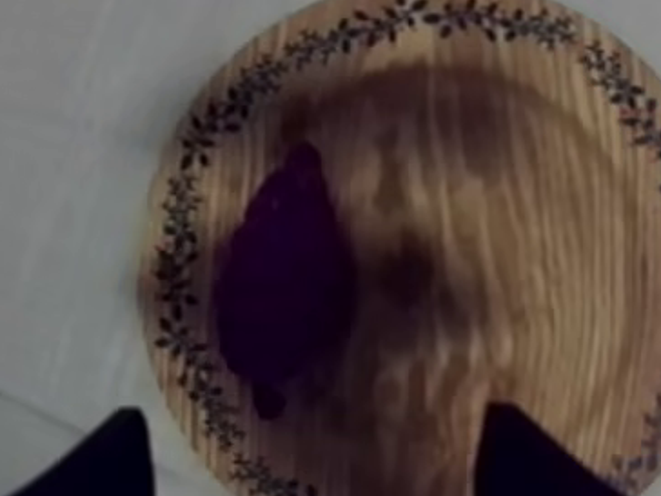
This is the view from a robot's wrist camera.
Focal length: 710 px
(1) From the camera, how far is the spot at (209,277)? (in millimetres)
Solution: roughly 370 millimetres
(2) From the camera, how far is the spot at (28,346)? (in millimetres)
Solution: roughly 400 millimetres
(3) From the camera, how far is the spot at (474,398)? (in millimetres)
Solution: roughly 348 millimetres
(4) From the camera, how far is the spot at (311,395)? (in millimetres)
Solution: roughly 363 millimetres
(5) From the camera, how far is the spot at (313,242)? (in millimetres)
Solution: roughly 330 millimetres
